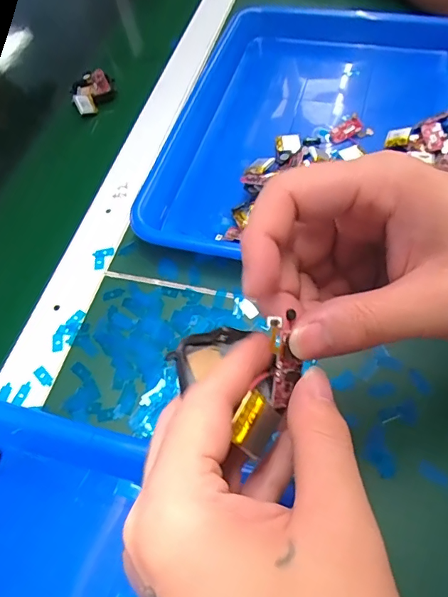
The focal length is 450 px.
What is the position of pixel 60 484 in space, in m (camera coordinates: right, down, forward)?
(-0.098, 0.111, 0.268)

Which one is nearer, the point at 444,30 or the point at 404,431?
the point at 404,431

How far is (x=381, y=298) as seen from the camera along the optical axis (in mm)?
165

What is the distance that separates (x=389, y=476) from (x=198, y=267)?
0.191 m

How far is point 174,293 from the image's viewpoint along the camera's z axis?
332mm

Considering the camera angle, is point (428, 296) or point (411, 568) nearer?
point (428, 296)

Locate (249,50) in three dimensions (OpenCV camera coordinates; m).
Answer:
(0.028, -0.271, 0.487)

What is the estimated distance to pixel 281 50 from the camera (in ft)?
1.599

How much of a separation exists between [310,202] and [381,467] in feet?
0.565

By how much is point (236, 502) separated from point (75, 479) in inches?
7.02

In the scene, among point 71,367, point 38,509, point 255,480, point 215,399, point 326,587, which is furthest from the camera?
point 71,367

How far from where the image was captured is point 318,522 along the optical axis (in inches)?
4.89

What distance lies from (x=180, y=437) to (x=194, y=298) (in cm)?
19.9

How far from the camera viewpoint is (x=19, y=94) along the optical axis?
113.1 centimetres

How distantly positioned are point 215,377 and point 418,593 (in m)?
0.173

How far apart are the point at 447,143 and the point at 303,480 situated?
0.330 metres

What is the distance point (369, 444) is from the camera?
0.266 metres

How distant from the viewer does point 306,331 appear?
6.59 inches

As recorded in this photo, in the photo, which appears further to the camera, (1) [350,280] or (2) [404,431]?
(2) [404,431]

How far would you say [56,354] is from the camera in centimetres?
31.3

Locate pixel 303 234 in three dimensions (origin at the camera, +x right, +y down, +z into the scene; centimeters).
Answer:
(3.3, -2.7, 18.5)

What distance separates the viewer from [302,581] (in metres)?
0.112

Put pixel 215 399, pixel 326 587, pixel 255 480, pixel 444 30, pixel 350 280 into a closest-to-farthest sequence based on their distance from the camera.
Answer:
pixel 326 587 → pixel 215 399 → pixel 255 480 → pixel 350 280 → pixel 444 30
